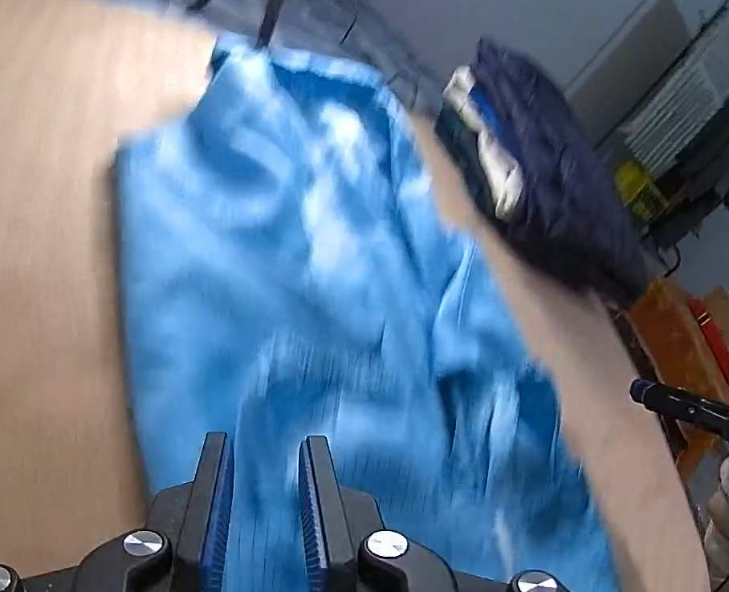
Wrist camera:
(1) Depth estimate for the spot at (40, 285), please. Give it in millimeters. No need to be exact. Number only.
Solution: 193
(2) Can you tell how far the long bright blue garment at (304, 265) is from the camera, in millimeters? No need to be exact. Number only.
Solution: 299
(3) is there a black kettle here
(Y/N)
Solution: N
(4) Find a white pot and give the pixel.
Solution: Not in view
